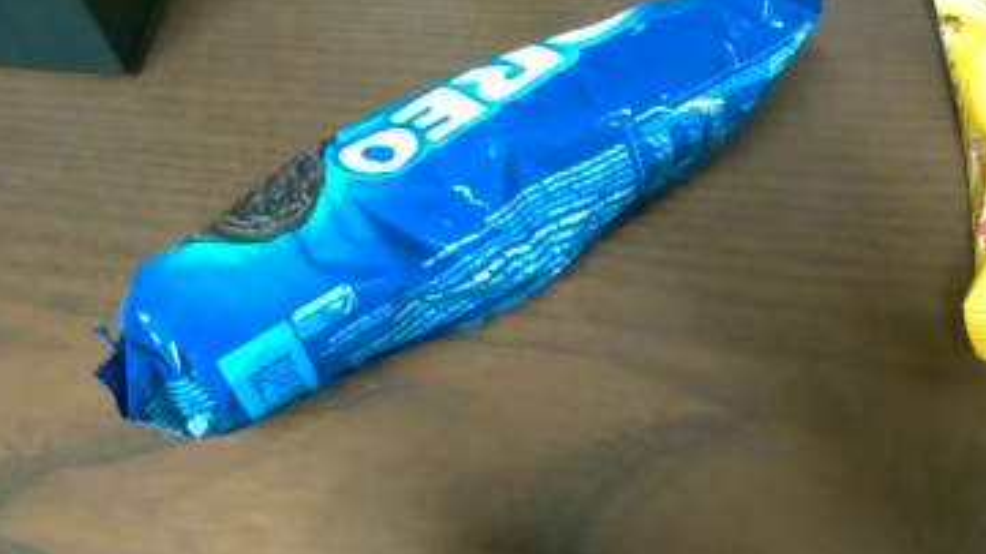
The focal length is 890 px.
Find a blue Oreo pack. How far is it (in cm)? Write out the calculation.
Position in the image: (421, 222)
Edge pixels: (98, 372), (805, 40)
Size in the image = √((805 − 98)² + (372 − 40)²) = 781 px
True size ≈ 17.2 cm
Depth = focal length × true size / size in the image = 890 × 17.2 / 781 = 19.6 cm
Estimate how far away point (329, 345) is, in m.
0.192
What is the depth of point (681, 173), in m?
0.218
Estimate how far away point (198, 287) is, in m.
0.181
